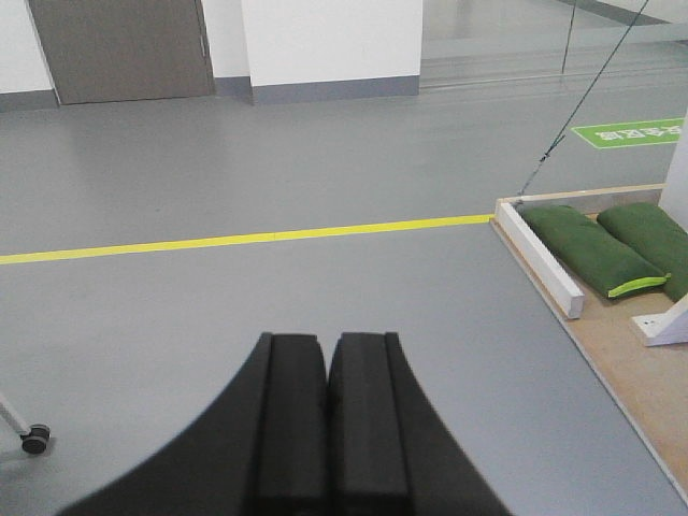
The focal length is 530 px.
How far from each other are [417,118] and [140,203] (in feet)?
4.635

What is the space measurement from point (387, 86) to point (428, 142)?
2.357 feet

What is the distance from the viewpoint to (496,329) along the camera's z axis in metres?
1.386

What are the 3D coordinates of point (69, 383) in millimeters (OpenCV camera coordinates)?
(-634, 360, 1303)

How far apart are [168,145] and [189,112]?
1.519ft

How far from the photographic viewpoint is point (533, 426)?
1.132m

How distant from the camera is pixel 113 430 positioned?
1179 millimetres

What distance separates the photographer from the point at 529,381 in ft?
4.059

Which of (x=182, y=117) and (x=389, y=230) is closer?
(x=389, y=230)

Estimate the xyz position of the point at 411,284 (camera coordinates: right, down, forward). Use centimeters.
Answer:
(23.5, 14.5, 156.1)

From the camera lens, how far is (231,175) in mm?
2253

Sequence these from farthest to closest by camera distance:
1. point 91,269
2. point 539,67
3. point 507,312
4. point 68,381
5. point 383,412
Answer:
1. point 539,67
2. point 91,269
3. point 507,312
4. point 68,381
5. point 383,412

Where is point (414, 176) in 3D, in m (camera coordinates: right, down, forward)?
(0.337, -0.235, 2.155)

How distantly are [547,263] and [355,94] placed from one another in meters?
1.836

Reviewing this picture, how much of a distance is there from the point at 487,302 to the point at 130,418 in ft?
3.114

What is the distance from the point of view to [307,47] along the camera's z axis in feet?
9.411

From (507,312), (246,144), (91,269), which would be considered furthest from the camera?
(246,144)

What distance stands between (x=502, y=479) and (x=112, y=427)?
0.828 m

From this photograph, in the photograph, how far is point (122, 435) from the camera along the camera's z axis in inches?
45.91

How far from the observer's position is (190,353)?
1367 millimetres

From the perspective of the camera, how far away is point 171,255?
5.766 feet

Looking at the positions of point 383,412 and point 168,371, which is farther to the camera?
point 168,371

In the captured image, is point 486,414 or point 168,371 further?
point 168,371
